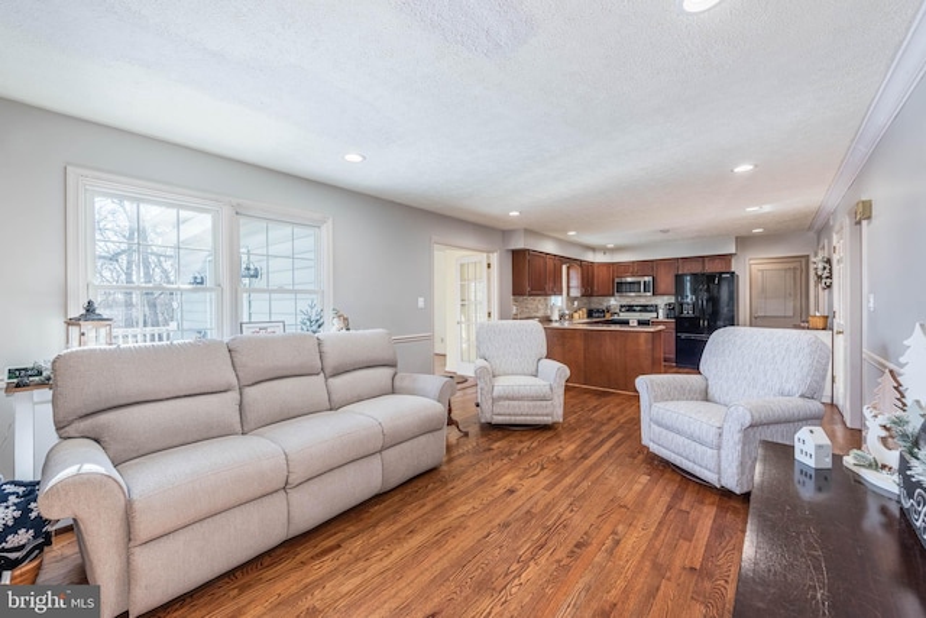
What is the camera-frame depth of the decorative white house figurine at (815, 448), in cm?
144.0
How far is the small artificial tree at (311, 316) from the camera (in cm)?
382.0
